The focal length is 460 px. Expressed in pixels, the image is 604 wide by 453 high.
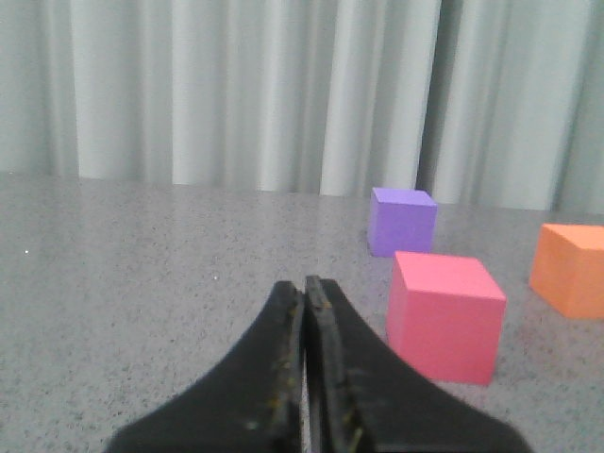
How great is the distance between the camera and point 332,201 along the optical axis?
0.691 meters

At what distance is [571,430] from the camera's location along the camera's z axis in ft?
0.863

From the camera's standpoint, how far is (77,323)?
33.5cm

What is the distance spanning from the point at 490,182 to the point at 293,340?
0.722 meters

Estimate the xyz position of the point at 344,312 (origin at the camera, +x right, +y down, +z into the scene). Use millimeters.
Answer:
(9, 23, 100)

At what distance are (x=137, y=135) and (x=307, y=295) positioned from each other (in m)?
0.700

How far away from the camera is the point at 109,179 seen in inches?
28.71

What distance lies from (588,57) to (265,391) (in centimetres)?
77.6

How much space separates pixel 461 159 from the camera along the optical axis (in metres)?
0.714

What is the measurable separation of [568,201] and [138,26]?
72.6 cm

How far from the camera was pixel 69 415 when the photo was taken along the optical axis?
250 mm

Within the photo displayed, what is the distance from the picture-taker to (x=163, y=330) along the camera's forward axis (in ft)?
1.092

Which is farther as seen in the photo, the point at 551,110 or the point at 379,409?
the point at 551,110

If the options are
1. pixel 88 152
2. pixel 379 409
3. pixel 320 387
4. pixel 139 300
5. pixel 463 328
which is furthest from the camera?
pixel 88 152

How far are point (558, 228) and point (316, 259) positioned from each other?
0.740 feet

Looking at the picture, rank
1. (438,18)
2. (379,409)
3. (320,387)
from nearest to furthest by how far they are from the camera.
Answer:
(379,409) → (320,387) → (438,18)

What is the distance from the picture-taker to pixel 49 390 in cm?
26.7

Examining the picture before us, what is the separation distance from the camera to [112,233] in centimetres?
50.9

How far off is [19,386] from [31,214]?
33.8cm

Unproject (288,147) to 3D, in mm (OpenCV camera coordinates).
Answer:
(-23, -91, 726)

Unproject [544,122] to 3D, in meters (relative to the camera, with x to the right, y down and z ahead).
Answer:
(0.357, -0.123, 0.690)

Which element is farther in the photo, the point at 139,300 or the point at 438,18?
the point at 438,18

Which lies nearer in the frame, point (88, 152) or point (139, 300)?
point (139, 300)
